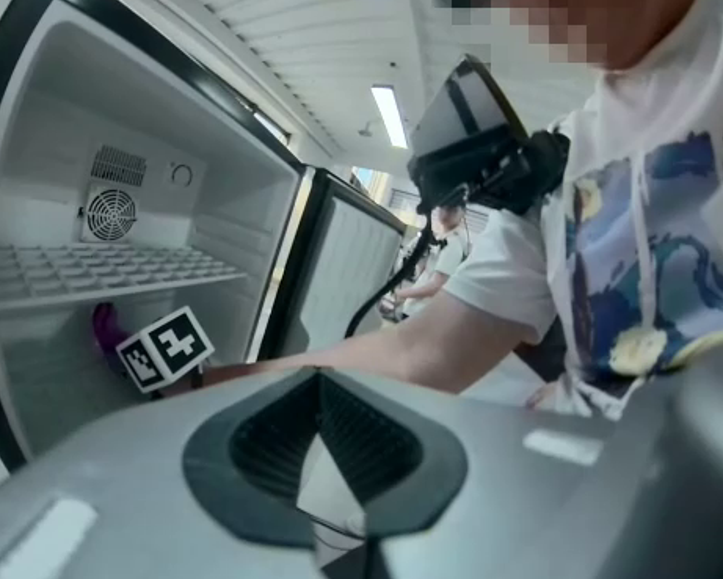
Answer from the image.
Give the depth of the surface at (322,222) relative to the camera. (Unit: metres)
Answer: 0.357 metres
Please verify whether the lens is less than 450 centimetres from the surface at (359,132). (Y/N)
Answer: Y
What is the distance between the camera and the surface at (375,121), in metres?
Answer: 2.742 metres
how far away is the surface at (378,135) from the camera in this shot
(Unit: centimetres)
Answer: 315.3 centimetres
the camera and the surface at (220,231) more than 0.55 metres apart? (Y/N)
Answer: N
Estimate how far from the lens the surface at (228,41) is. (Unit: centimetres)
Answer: 128.6 centimetres
